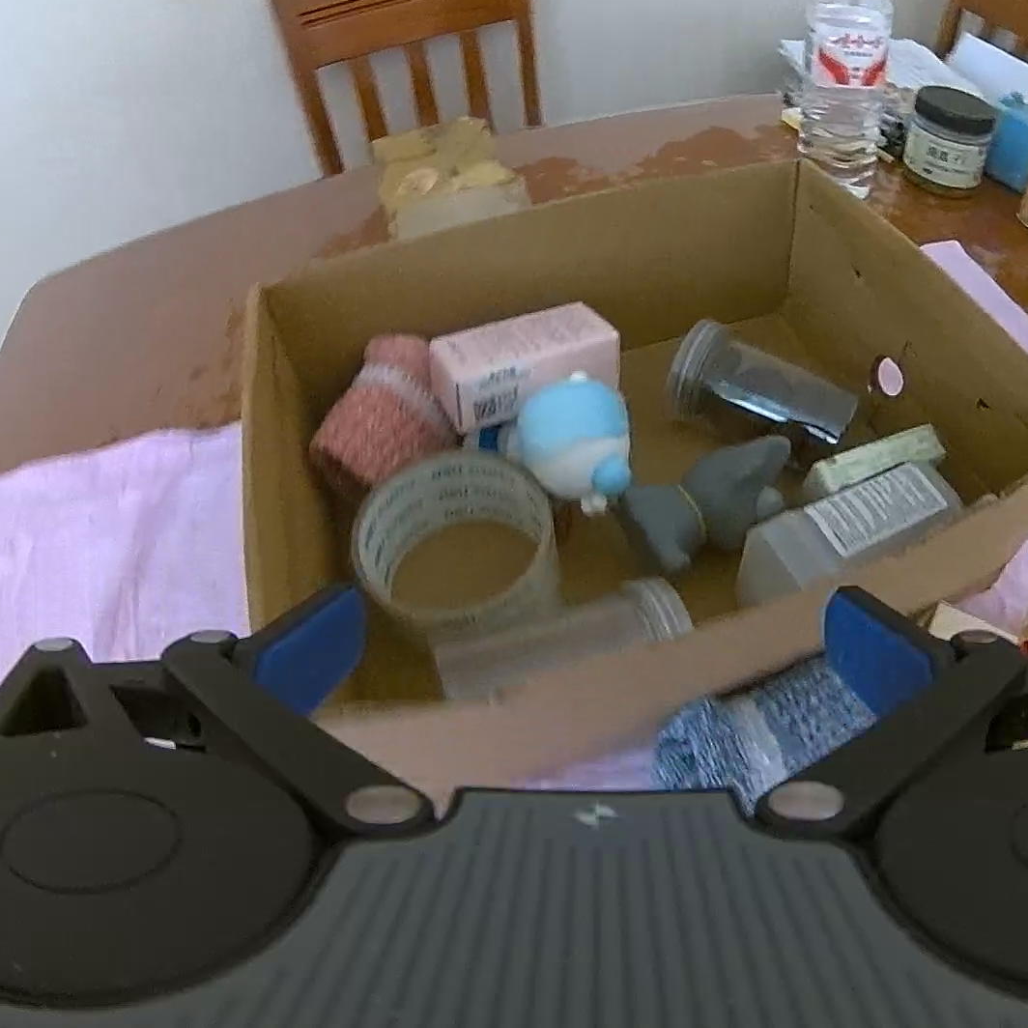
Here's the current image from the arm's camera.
<question>For the grey bottle, the stationary target, which direction must the blue toy seen at (x=575, y=444) be moved horizontally in the image?</question>
<answer>Right.</answer>
<question>The tape roll is fixed in place; which horizontal direction should the grey shark toy seen at (x=700, y=507) be shifted to reach it?</question>
<answer>Left.</answer>
<question>Taking the blue knitted cloth seen at (x=749, y=725) as reference, does the pink carton seen at (x=522, y=362) lie to the right or left of it in the picture?</question>
<answer>Left.</answer>
<question>When the blue knitted cloth seen at (x=749, y=725) is the comparison point, does the yellowish packet sit farther from the camera or closer to it?</question>
<answer>Farther.</answer>
<question>Which direction, right or left, gets the open cardboard box seen at (x=942, y=314) over to the pink cloth seen at (x=82, y=527)?</question>
<answer>Left.</answer>
